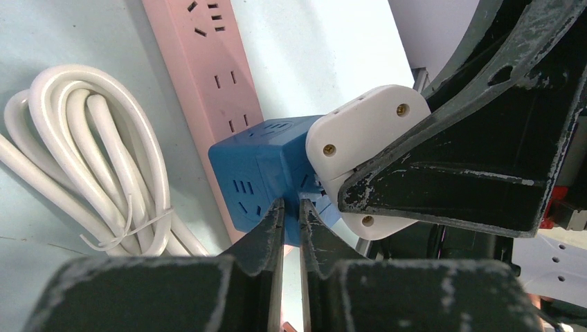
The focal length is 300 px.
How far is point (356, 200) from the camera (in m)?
0.139
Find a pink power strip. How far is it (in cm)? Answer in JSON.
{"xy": [194, 24], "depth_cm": 16.5}
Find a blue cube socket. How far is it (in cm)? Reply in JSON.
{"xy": [264, 171], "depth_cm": 15.1}
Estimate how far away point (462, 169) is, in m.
0.126
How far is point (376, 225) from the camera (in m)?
0.150
